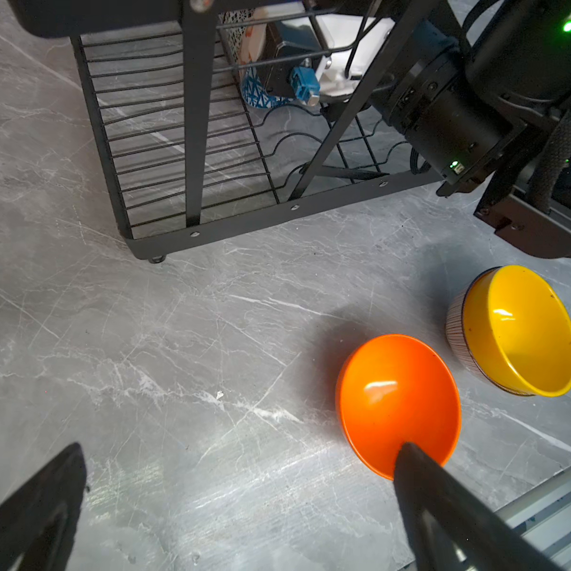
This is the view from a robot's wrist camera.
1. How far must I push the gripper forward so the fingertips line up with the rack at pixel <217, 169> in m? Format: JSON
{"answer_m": 0.299}
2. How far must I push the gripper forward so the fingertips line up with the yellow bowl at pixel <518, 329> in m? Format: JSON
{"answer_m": 0.207}
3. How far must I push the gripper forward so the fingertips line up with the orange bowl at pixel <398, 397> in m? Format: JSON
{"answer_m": 0.166}
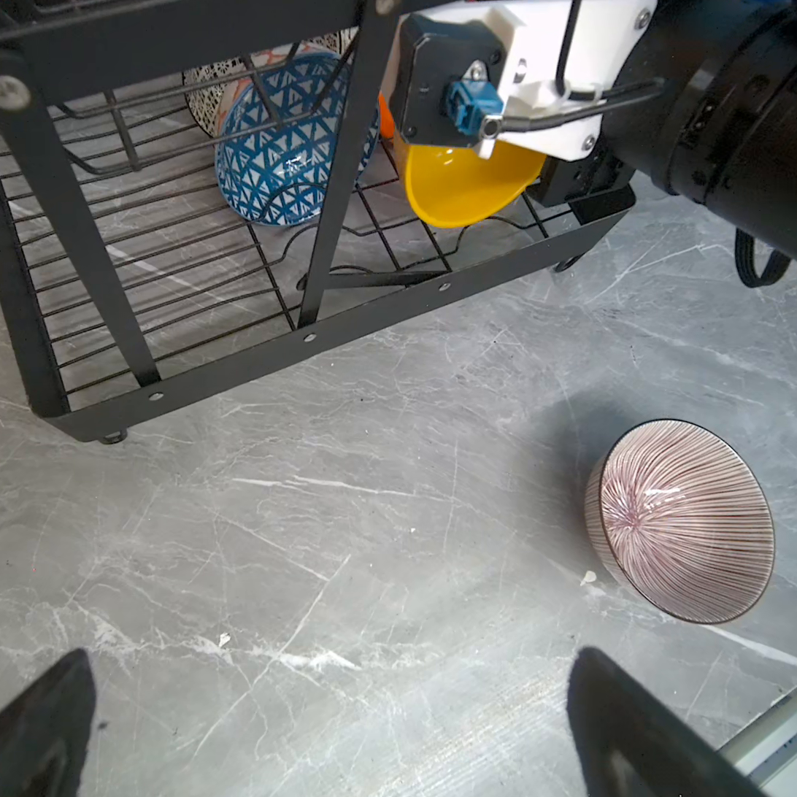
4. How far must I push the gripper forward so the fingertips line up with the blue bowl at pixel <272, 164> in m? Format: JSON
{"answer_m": 0.343}
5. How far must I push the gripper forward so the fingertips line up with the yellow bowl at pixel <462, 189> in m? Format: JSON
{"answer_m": 0.265}
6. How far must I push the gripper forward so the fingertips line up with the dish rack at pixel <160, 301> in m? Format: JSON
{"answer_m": 0.282}
